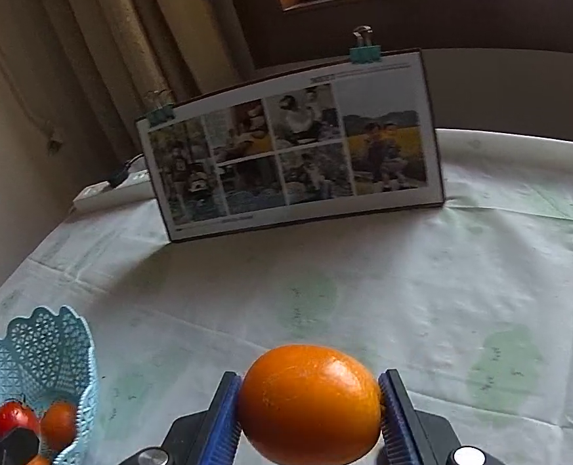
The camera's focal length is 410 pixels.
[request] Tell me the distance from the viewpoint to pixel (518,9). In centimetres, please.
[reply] 50
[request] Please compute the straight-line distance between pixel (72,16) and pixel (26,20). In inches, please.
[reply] 5
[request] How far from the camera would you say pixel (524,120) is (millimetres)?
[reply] 581
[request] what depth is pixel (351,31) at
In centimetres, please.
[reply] 68
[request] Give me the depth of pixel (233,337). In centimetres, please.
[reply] 30
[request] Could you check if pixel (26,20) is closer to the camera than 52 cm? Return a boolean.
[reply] False
